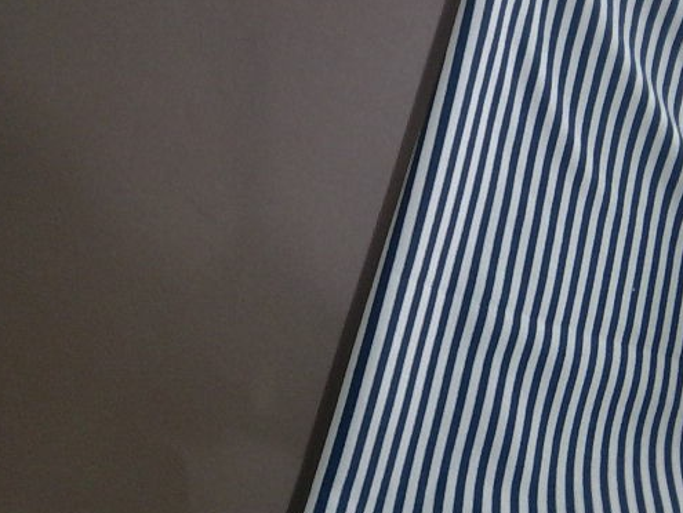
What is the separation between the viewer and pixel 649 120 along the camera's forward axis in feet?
0.849

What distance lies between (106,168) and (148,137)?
0.015m

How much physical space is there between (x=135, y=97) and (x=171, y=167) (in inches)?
0.86

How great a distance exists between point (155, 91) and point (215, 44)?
0.92 inches

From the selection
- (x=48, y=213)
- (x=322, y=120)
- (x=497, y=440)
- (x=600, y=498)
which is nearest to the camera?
(x=48, y=213)

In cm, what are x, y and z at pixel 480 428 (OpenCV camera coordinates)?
(4.8, 5.9, 22.1)

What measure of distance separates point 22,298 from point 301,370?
0.080 m

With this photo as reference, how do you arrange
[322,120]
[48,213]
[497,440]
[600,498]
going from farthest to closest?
[600,498]
[497,440]
[322,120]
[48,213]

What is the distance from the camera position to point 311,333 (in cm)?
19.7

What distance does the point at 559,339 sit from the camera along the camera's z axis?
0.237m

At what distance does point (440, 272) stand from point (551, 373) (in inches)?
2.33

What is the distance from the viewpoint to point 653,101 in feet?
0.848

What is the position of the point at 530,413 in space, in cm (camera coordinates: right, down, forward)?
(6.8, 5.6, 23.0)

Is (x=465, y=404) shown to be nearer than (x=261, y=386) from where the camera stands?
No

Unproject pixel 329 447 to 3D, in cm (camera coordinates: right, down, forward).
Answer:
(-0.4, 5.9, 19.8)

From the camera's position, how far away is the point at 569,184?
24.1cm

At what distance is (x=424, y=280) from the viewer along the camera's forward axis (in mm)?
214

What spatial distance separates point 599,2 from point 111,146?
19.0cm

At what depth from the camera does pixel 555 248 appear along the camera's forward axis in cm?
23.8

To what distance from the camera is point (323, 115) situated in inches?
7.94

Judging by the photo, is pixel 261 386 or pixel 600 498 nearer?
pixel 261 386

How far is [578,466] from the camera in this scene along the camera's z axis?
0.241 m

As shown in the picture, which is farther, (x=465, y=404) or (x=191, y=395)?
(x=465, y=404)
